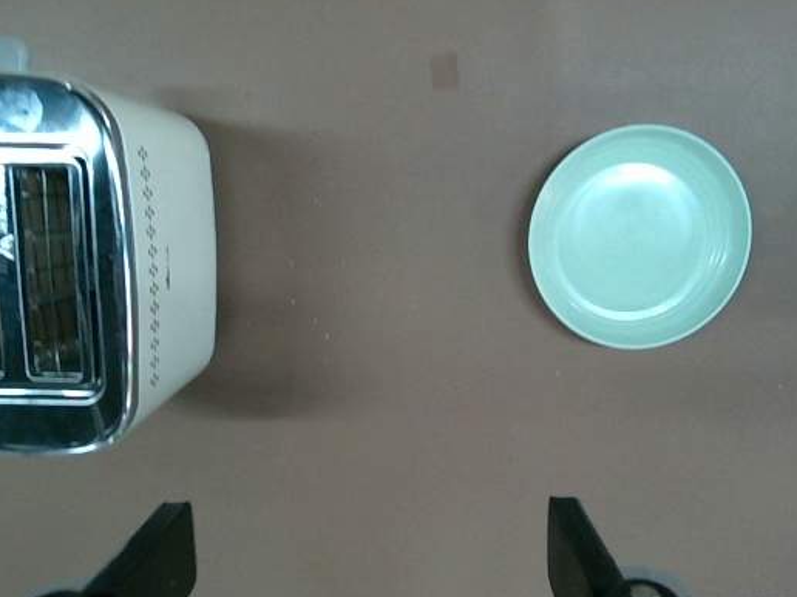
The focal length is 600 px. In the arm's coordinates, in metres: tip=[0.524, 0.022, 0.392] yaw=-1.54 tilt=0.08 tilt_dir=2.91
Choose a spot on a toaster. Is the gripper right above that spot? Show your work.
Toaster: pixel (65, 222)
Where the gripper would land: (411, 281)
Gap right in the image ≈ -0.228 m
Gap up in the image ≈ 0.068 m
Image right, in the arm's axes = (cos(yaw), sin(yaw)) = (cos(-1.54), sin(-1.54)) = (0.031, -1.000)
Image up, in the arm's axes = (-sin(yaw), cos(yaw)) = (1.000, 0.031)
Move = gap right × image right + gap up × image up = -0.228 × (0.031, -1.000) + 0.068 × (1.000, 0.031) = (0.061, 0.230) m
Goal = tip + move = (0.524, 0.022) + (0.061, 0.230) = (0.585, 0.252) m
Length of the move = √(0.061² + 0.230²) = 0.238 m
Lined up (within 0.02 m)? 0.238 ≥ 0.02, so no
